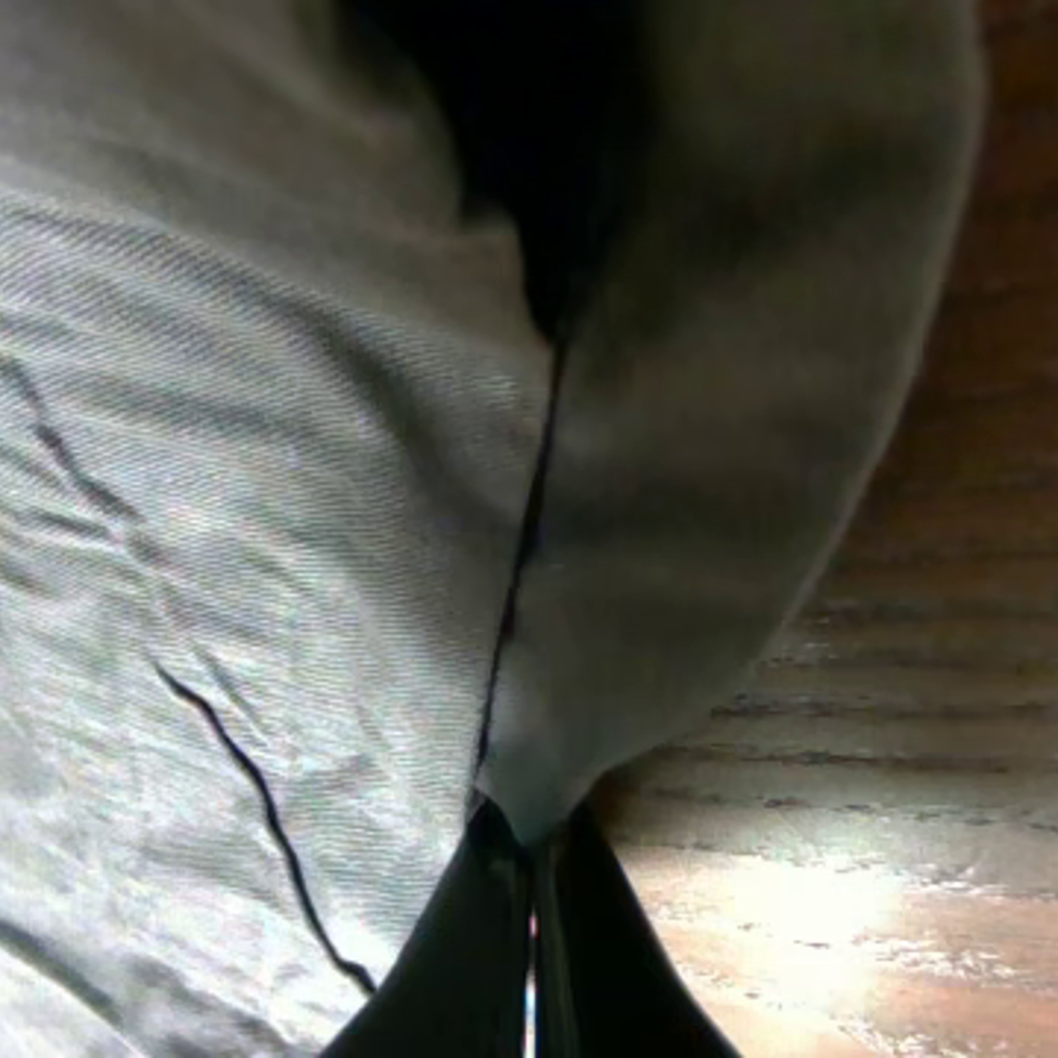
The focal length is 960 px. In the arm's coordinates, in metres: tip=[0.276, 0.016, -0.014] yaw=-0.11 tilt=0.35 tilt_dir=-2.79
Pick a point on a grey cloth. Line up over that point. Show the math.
Grey cloth: at (80, 354)
Spot straight below the gripper: (544, 852)
Gap right in the picture ~ -0.043 m
Gap up in the picture ~ 0.049 m
Picture right, in the arm's axes = (cos(yaw), sin(yaw)) = (cos(-0.11), sin(-0.11)) = (0.994, -0.110)
Picture up, in the arm's axes = (-sin(yaw), cos(yaw)) = (0.110, 0.994)
Move = gap right * picture right + gap up * picture up = -0.043 * (0.994, -0.110) + 0.049 * (0.110, 0.994) = (-0.037, 0.053) m
New position = tip + move = (0.276, 0.016) + (-0.037, 0.053) = (0.239, 0.069) m
Length of the move = sqrt((-0.037)**2 + 0.053**2) = 0.065 m
Lined up before moving (within 0.02 m)? 0.065 >= 0.02, so no
